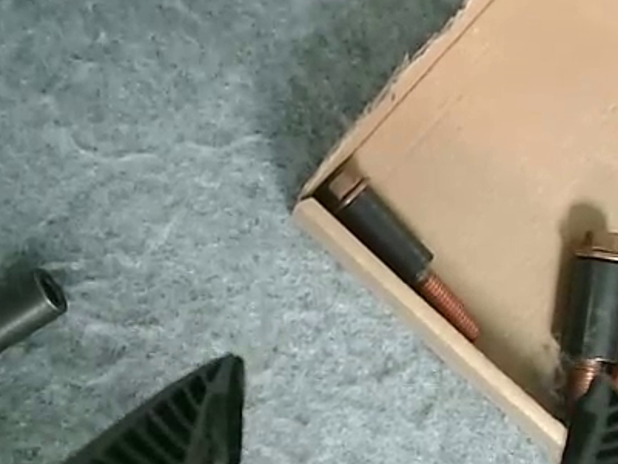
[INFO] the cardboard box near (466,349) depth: 205 millimeters
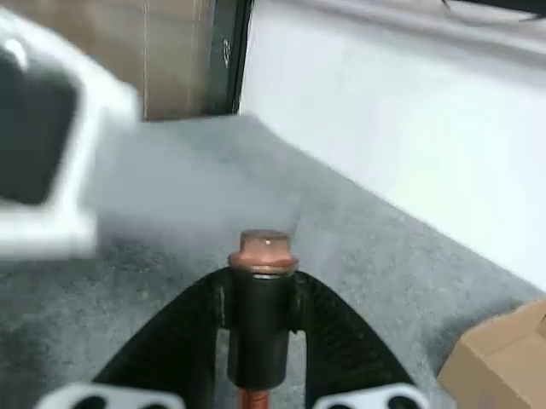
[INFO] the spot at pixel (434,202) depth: 517 millimeters
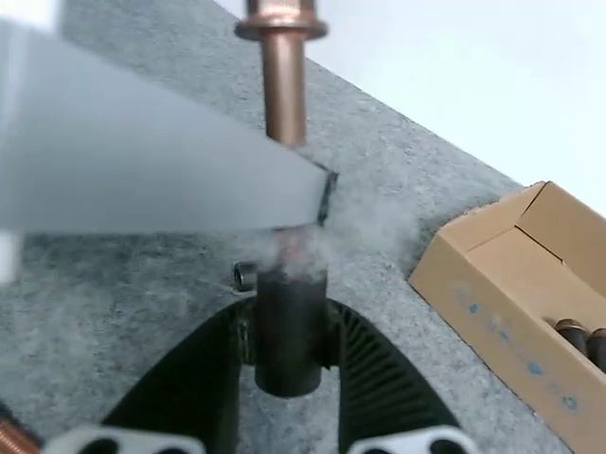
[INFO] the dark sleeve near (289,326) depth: 110 millimeters
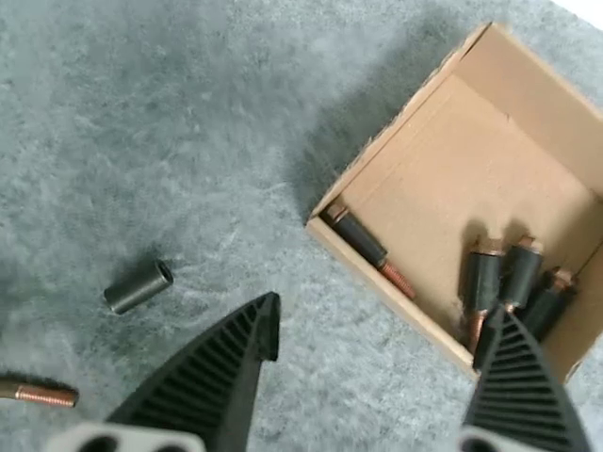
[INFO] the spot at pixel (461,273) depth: 263 millimeters
